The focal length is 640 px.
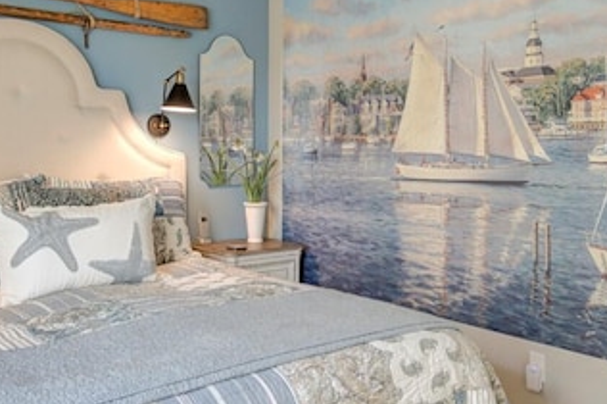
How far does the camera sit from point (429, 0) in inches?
128

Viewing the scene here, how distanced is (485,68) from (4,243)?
2.23 meters

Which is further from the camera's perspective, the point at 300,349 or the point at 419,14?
the point at 419,14

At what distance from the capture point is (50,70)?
131 inches

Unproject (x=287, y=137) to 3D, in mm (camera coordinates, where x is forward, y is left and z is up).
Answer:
(4173, 102, 425)

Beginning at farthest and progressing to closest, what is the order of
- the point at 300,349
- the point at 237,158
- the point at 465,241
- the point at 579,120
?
the point at 237,158, the point at 465,241, the point at 579,120, the point at 300,349

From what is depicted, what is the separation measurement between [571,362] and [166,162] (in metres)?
2.37

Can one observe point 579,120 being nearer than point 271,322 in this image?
No

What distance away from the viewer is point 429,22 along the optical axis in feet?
10.7

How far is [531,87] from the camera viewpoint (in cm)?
284

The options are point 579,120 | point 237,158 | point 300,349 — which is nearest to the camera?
point 300,349

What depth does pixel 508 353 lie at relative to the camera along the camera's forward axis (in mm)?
3010

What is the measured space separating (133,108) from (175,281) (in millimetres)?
1387

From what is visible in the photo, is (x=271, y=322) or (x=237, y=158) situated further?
(x=237, y=158)

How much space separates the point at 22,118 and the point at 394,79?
6.36 ft

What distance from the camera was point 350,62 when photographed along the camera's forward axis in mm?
3723

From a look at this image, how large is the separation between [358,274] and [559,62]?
1.65 meters

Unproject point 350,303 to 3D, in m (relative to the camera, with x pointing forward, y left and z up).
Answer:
(2.27, -0.17, -0.35)

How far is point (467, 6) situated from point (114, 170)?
2052 millimetres

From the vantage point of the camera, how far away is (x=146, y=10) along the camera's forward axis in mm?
3679

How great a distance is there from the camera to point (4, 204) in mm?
2767

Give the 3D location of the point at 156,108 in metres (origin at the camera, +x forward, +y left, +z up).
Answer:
(3.78, 0.86, 0.55)

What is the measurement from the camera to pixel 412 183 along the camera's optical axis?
135 inches
